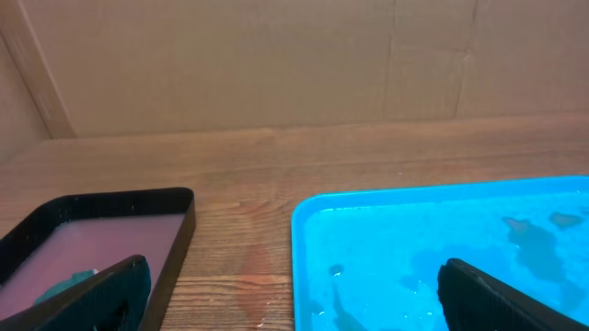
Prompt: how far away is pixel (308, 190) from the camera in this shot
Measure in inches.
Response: ~16.4 inches.

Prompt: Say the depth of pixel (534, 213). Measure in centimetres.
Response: ~34.4 centimetres.

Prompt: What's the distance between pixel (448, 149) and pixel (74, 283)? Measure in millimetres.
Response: ~521 millimetres.

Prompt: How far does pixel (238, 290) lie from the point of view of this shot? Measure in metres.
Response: ~0.284 metres.

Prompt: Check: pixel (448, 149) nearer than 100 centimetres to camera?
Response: Yes.

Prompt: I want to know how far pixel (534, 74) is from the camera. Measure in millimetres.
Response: ~563 millimetres.

